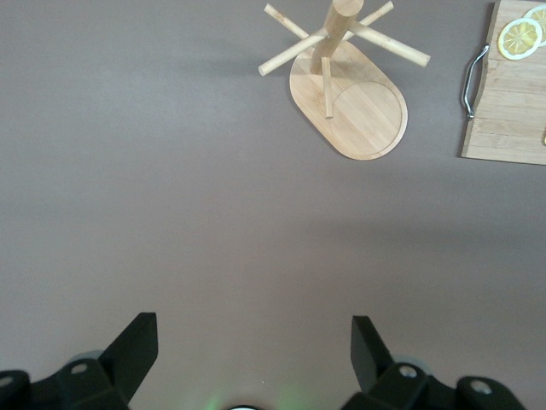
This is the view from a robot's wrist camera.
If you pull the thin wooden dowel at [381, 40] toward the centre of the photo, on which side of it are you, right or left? left
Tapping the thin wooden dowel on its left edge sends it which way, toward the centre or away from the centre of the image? away from the centre
